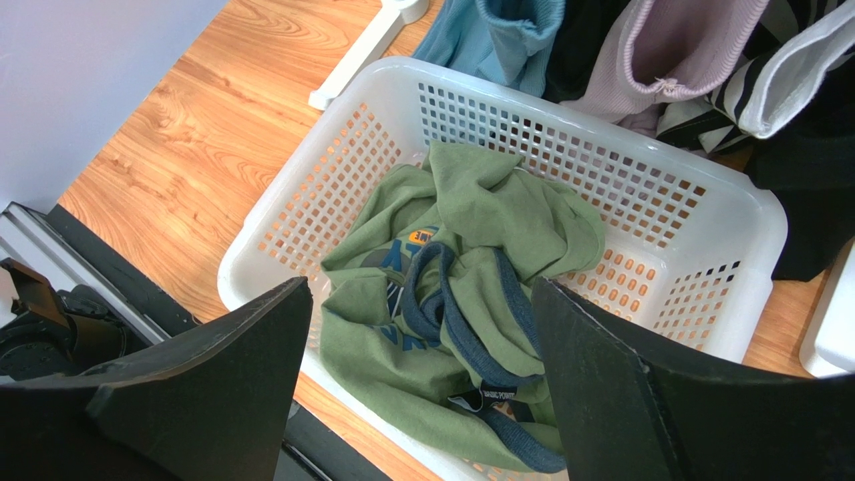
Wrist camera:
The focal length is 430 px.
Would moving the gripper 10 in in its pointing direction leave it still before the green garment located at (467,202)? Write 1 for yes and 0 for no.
0
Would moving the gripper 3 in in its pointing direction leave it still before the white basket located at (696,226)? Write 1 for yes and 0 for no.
1
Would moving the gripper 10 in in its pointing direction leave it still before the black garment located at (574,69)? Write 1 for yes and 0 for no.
0
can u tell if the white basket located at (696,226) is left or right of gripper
right
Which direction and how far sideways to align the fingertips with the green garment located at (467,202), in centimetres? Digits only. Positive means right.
3.3
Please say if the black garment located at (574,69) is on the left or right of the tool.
right
